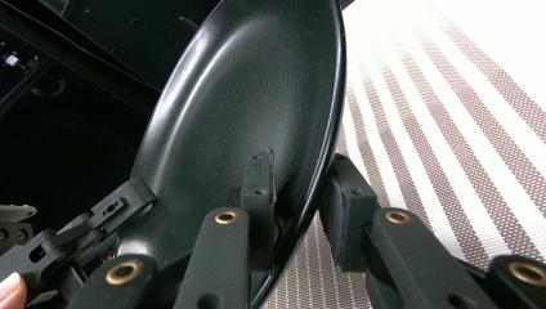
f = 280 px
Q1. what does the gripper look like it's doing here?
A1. it seems to be holding something by its rim, tilted up on its edge.

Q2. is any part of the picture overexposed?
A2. yes, the upper right area is washed out to white.

Q3. When you look at this photo, can you tell me which of the two, the dish at (245, 116) or the spot at (52, 139), is positioned farther away from the camera that took it?
A3. spot at (52, 139)

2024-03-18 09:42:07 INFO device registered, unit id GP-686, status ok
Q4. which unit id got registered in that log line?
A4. the unit id in the log is GP-686.

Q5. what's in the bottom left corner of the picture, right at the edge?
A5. a bit of a person's finger

